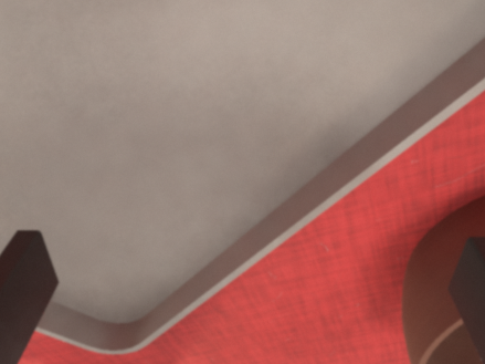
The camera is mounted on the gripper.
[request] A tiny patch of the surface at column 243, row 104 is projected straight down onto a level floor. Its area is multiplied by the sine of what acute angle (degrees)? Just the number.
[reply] 90
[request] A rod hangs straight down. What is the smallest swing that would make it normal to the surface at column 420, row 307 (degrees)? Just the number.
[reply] 84
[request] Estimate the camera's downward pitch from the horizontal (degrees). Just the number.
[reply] 52
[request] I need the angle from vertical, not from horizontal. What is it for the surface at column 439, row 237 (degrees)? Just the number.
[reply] 20
